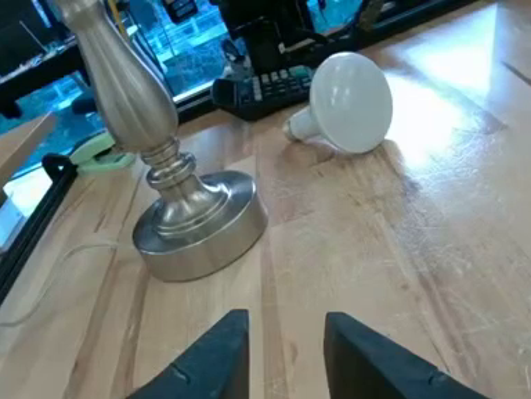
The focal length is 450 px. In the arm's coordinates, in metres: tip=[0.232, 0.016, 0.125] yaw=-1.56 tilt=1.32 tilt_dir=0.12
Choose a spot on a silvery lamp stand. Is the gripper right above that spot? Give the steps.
Silvery lamp stand: at (199, 226)
Where the gripper would land: below the image
Error right in the image ~ -0.088 m
Error up in the image ~ 0.255 m
Image right, in the arm's axes = (cos(yaw), sin(yaw)) = (cos(-1.56), sin(-1.56)) = (0.011, -1.000)
Image up, in the arm's axes = (-sin(yaw), cos(yaw)) = (1.000, 0.011)
Move = error right * image right + error up * image up = -0.088 * (0.011, -1.000) + 0.255 * (1.000, 0.011) = (0.254, 0.091) m
Target = tip + move = (0.232, 0.016) + (0.254, 0.091) = (0.486, 0.107) m
Length of the move = sqrt(0.254**2 + 0.091**2) = 0.270 m
Lined up (within 0.02 m)? 0.270 >= 0.02, so no
